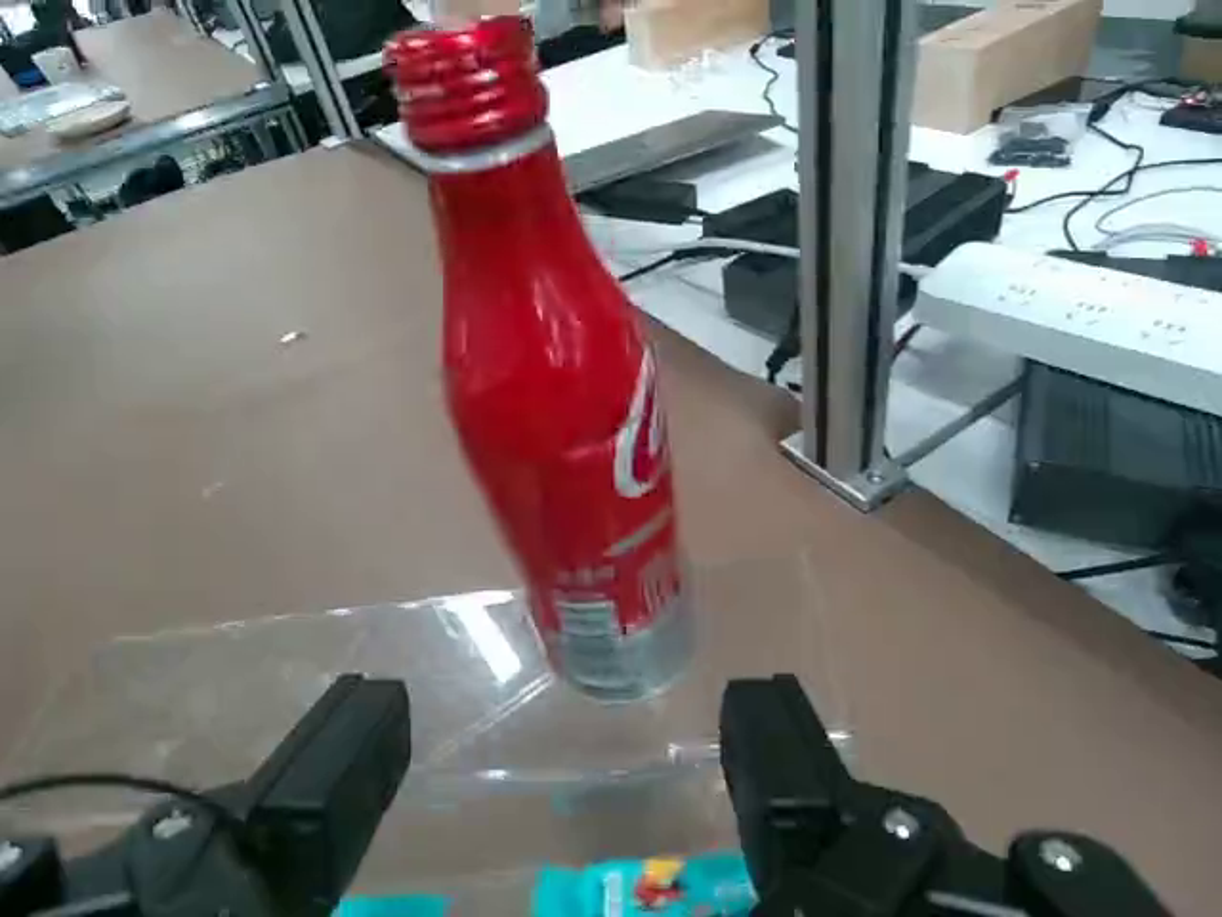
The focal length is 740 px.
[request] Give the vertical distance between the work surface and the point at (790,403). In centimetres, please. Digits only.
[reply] 0.0
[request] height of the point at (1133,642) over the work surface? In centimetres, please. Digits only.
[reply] 0.0
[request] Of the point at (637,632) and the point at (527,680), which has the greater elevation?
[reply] point at (637,632)
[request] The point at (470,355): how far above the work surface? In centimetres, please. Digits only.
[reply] 27.8
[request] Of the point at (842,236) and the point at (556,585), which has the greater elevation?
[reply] point at (556,585)
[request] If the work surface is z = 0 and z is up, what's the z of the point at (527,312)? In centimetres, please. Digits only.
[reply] 28.6
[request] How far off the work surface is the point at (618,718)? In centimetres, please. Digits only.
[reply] 14.9
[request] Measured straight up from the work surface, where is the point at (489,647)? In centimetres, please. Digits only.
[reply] 15.2
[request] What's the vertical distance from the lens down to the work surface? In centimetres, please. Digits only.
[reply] 36.0
